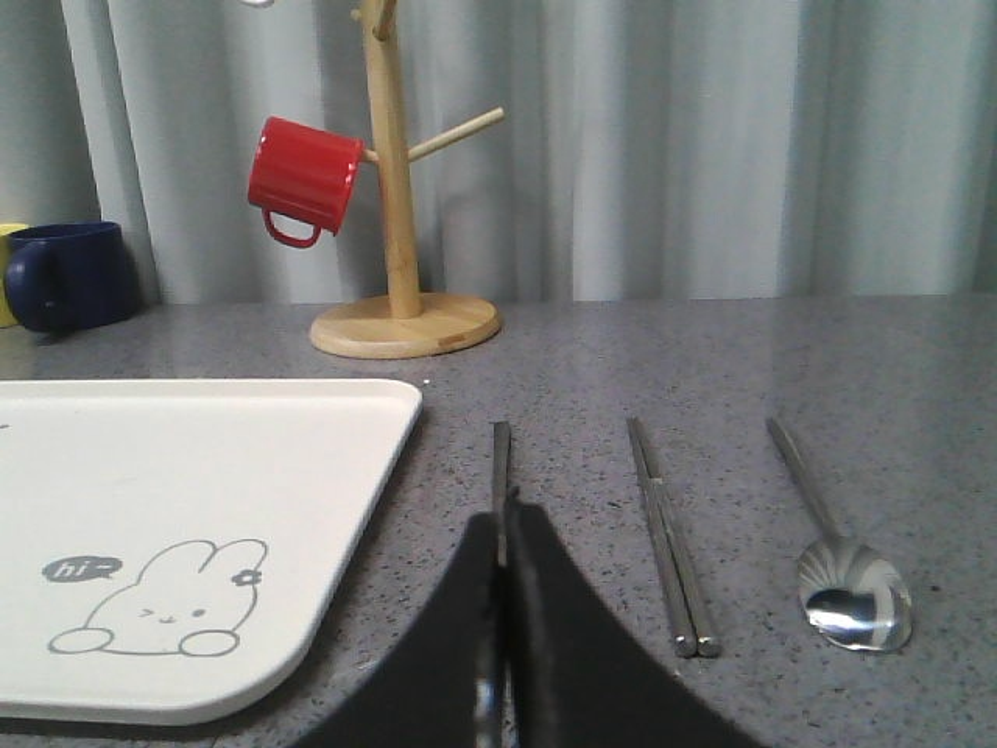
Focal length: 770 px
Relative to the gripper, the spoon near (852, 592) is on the right.
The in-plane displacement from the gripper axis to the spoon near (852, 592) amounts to 12.6 cm right and 10.7 cm down.
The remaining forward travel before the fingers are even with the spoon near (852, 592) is 13.5 cm.
